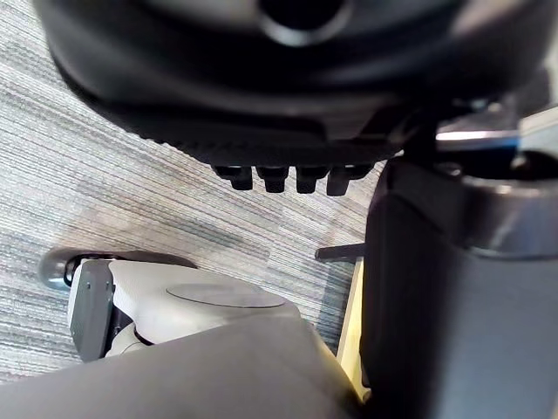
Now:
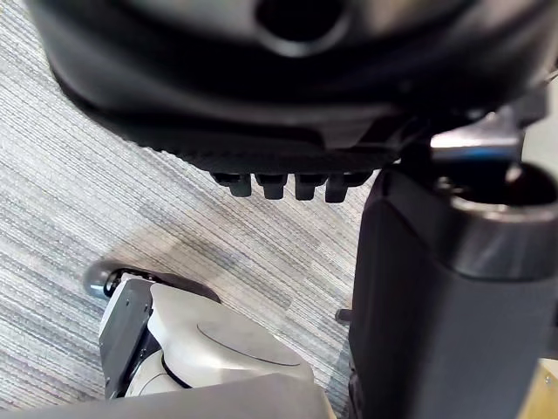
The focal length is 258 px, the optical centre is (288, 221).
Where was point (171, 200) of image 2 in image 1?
[111, 170]
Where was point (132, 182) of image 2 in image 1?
[58, 157]
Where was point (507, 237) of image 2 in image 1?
moved
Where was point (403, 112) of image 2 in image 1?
on the gripper
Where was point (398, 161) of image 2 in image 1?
on the gripper
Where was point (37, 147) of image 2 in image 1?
out of view
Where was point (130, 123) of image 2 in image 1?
on the gripper
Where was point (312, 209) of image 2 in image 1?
hidden
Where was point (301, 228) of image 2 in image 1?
hidden
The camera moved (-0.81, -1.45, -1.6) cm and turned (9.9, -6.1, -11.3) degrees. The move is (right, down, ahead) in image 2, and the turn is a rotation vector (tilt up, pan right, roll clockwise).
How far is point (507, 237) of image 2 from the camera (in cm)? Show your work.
Same point in image 1: it moved, so can't triangulate
Depth ~ 4.0 cm
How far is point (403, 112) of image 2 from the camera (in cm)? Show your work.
Same point in image 1: it moves with the camera, so can't triangulate
Depth ~ 4.7 cm
